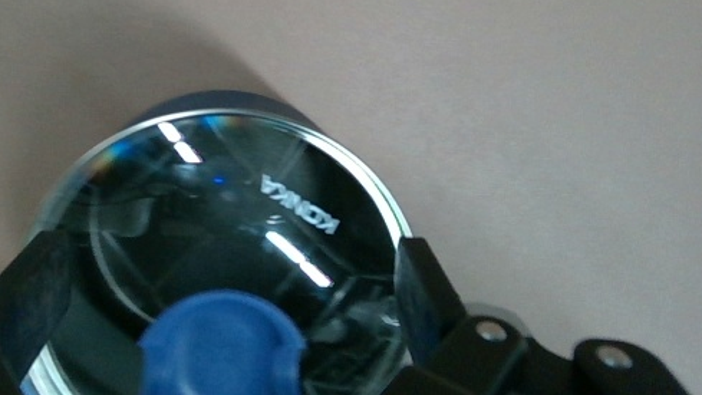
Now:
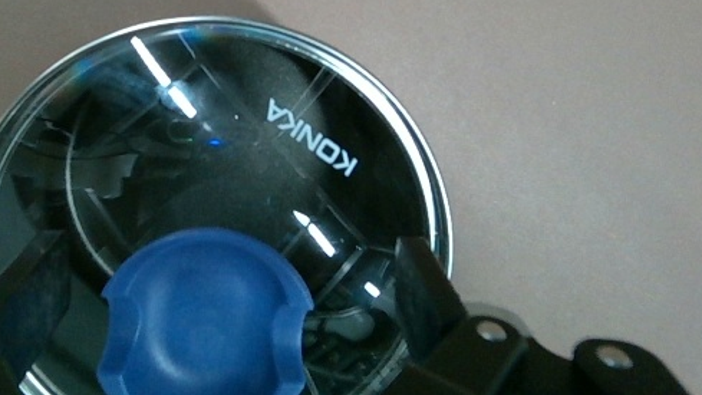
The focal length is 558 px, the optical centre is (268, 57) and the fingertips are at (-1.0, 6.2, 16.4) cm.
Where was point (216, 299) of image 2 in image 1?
[227, 343]
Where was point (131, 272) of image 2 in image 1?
[162, 327]
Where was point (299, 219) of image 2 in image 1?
[291, 262]
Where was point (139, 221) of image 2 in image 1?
[158, 266]
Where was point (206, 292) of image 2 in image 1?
[219, 338]
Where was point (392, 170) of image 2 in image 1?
[368, 227]
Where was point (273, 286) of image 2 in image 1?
[271, 331]
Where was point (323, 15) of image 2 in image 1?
[309, 77]
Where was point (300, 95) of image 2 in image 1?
[290, 168]
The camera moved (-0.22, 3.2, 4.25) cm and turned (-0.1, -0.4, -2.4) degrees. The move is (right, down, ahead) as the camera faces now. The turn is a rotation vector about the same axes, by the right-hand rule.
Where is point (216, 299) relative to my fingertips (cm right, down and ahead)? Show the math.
Match in image 1: (227, 343)
Lens distortion: small
Corrected for the turn = (227, 343) rotated by (0.1, 0.4, 2.4) degrees = (219, 340)
Parallax in y = 340 - 299 = 41 px
Pixels from centre = 340 - 57 = 283 px
Depth = (focal length × move down - pixels from centre × move ahead) / parallax = (558 × 3.2 - 283 × 4.25) / 41 = (1785.6 - 1202.75) / 41 = 582.85 / 41 = 14.2 cm
Right of the camera = (x - centre x) × depth / focal length = (216 - 268) × 14.2 / 558 = -1.3 cm
Down from the camera = (y - centre y) × depth / focal length = (299 - 57) × 14.2 / 558 = 6.2 cm
Offset = (right, down, depth) - fingertips = (-1.3, 6.2, 14.2) - (-1.0, 6.2, 16.4) = (-0.3, 0.0, -2.2) cm
Is that point where the fingertips would close? yes
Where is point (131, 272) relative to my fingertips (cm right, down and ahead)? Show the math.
Match in image 1: (162, 327)
Lens distortion: small
Corrected for the turn = (162, 327) rotated by (0.1, 0.4, 2.4) degrees = (155, 321)
Parallax in y = 321 - 272 = 49 px
Pixels from centre = 321 - 57 = 264 px
Depth = (focal length × move down - pixels from centre × move ahead) / parallax = (558 × 3.2 - 264 × 4.25) / 49 = (1785.6 - 1122) / 49 = 663.6 / 49 = 13.5 cm
Right of the camera = (x - centre x) × depth / focal length = (131 - 268) × 13.5 / 558 = -3.3 cm
Down from the camera = (y - centre y) × depth / focal length = (272 - 57) × 13.5 / 558 = 5.2 cm
Offset = (right, down, depth) - fingertips = (-3.3, 5.2, 13.5) - (-1.0, 6.2, 16.4) = (-2.3, -1.0, -2.9) cm
Is that point where the fingertips would close? maybe
